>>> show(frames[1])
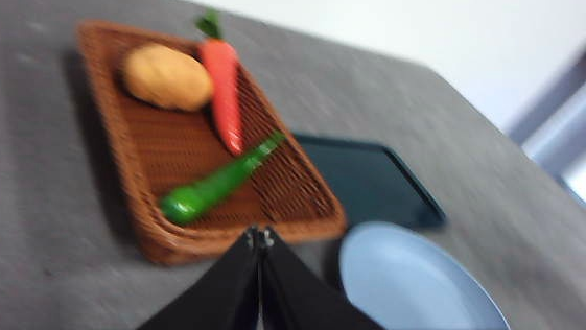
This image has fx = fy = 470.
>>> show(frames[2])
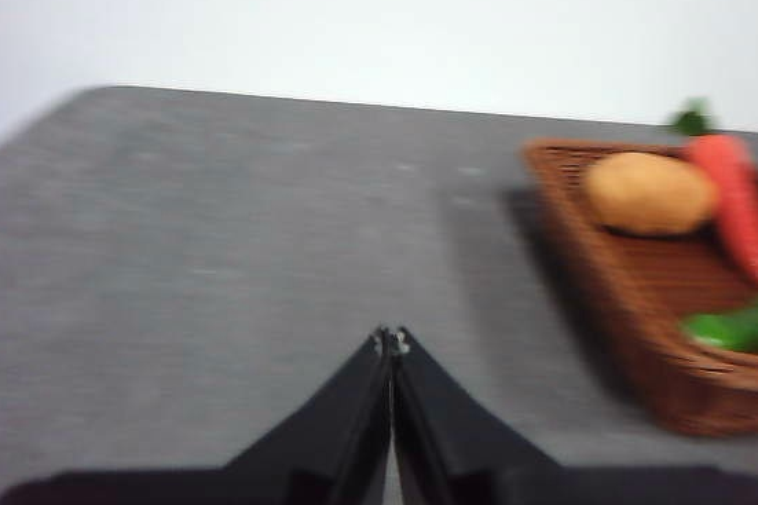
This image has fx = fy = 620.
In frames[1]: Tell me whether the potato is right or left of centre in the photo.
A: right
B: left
B
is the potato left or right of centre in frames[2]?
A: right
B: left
A
